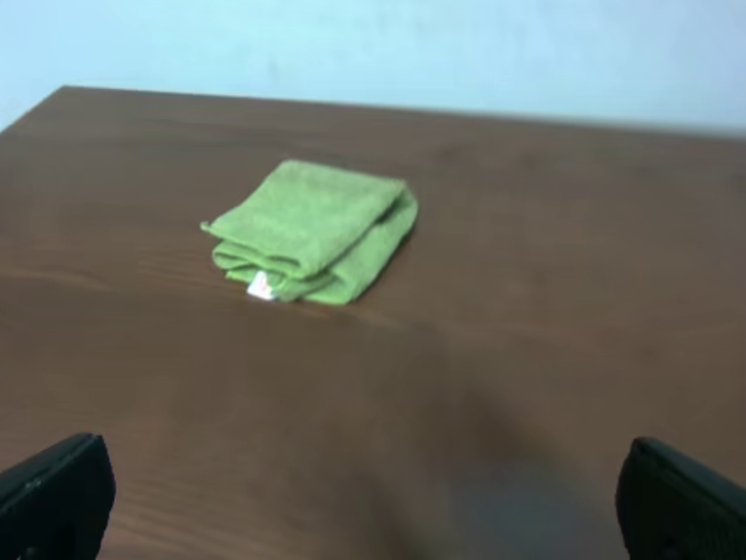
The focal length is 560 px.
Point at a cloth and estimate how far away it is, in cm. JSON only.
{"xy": [320, 224], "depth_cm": 45.4}
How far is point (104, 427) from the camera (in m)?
0.36
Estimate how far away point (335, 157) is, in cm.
59.0
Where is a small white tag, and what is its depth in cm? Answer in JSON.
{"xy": [260, 291], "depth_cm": 43.7}
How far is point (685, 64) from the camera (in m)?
0.60
